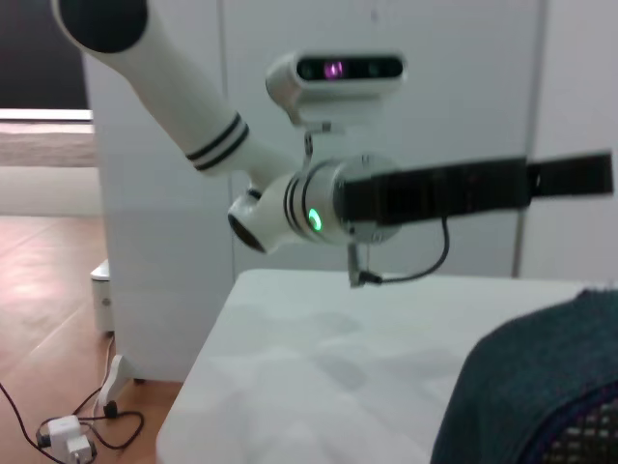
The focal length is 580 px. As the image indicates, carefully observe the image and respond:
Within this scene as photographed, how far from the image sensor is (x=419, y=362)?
0.576 meters

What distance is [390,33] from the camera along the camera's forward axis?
141.0cm

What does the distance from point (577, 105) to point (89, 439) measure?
156.0cm

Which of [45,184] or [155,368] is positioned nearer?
[155,368]

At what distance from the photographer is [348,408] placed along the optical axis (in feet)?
1.608

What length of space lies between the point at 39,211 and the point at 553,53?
3.720 meters

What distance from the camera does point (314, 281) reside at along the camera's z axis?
768mm

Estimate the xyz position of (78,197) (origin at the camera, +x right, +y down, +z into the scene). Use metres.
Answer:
(-1.686, -0.264, 4.194)

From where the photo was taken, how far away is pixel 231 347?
1.896 feet

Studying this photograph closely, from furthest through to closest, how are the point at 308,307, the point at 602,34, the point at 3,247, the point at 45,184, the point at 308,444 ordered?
the point at 45,184
the point at 3,247
the point at 602,34
the point at 308,307
the point at 308,444

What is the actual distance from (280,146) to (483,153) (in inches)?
20.65

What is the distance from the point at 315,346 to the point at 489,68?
3.396ft

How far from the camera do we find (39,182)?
13.617 ft

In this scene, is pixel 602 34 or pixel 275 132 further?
pixel 275 132

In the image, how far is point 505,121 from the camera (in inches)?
56.16

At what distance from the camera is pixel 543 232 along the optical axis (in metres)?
1.364

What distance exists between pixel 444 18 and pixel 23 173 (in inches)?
143.38

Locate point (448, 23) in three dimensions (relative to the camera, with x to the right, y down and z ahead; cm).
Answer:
(31.1, -49.4, 137.9)

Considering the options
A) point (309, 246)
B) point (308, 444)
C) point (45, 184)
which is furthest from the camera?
point (45, 184)

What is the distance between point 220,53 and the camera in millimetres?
1506

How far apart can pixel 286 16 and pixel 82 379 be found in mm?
1403

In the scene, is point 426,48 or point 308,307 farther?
point 426,48

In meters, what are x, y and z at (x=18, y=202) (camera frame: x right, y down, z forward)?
(-2.048, -0.223, 4.075)
